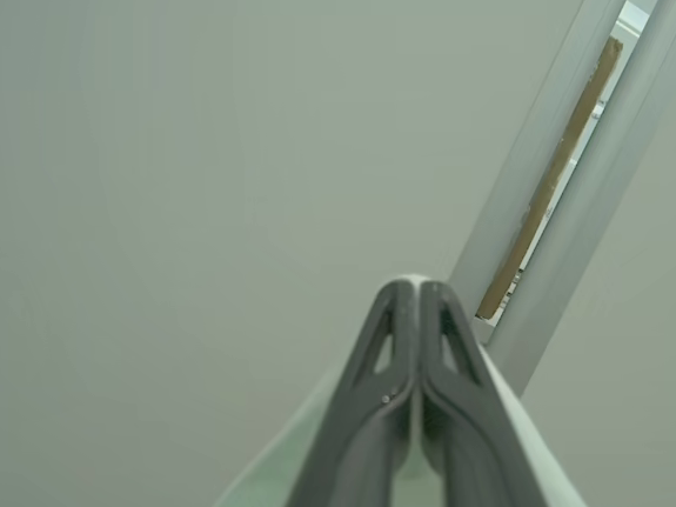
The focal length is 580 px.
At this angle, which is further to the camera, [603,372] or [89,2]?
[603,372]

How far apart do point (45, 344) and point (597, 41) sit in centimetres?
42.7

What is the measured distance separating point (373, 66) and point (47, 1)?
0.20 m

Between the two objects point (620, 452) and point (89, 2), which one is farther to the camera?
point (620, 452)

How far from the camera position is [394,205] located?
1.319ft

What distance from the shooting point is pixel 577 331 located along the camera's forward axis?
1.347 ft

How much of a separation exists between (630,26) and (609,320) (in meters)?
0.21

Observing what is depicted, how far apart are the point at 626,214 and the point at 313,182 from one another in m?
0.23

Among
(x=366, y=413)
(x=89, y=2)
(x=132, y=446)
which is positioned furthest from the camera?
(x=132, y=446)

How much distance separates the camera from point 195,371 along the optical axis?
16.00 inches

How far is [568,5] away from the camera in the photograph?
0.39 meters

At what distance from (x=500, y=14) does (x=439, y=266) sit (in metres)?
0.18

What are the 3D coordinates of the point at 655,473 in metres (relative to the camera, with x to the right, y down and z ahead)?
(0.250, 0.174, 0.425)

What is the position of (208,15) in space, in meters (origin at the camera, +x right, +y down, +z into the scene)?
(-0.082, -0.152, 0.380)

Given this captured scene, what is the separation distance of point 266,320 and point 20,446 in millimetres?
186

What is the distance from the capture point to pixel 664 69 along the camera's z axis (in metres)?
0.39

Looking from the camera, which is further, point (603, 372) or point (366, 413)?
point (603, 372)

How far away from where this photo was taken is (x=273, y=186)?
1.297 ft

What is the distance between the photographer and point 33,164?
1.260 ft

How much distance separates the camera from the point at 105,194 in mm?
389

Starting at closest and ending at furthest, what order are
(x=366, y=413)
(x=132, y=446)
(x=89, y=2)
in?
1. (x=366, y=413)
2. (x=89, y=2)
3. (x=132, y=446)

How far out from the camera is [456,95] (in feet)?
1.30

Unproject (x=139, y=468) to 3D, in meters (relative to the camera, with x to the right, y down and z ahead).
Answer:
(-0.138, 0.151, 0.411)
